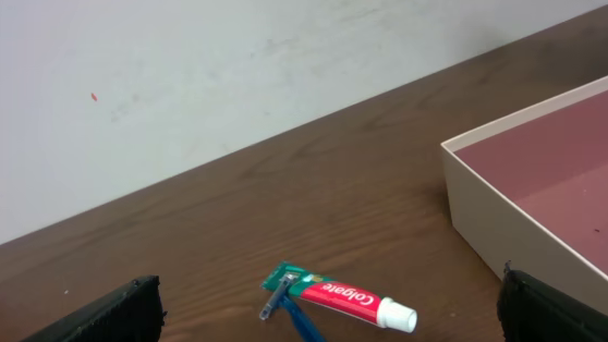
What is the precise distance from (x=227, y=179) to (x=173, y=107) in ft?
0.498

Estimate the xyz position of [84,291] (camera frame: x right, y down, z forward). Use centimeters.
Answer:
(-25.9, 14.2, 43.0)

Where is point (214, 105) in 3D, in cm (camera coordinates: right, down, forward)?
(-14.8, -10.9, 59.2)

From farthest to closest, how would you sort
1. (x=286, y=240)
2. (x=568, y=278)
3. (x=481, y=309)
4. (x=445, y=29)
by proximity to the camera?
(x=445, y=29) → (x=286, y=240) → (x=481, y=309) → (x=568, y=278)

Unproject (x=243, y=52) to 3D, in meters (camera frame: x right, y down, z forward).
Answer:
(-0.095, -0.187, 0.563)

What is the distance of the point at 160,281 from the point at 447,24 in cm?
59.4

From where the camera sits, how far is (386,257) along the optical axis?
0.319 m

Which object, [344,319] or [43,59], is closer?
[344,319]

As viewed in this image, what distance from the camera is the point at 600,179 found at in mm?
304

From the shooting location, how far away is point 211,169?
1.967 feet

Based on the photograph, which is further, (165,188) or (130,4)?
(165,188)

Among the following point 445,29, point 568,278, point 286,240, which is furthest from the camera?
point 445,29

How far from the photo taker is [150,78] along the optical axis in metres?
0.556

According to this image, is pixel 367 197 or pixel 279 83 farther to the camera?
pixel 279 83

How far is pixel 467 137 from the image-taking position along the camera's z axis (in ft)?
0.912

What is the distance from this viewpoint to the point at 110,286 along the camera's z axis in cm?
42.1

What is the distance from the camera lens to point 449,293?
26.9 centimetres

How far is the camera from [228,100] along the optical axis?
59.3 centimetres

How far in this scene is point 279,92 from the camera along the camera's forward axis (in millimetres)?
602

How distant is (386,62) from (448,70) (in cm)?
11.8

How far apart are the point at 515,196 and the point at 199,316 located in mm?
316

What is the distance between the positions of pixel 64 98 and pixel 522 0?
782 mm

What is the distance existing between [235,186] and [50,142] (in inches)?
12.22
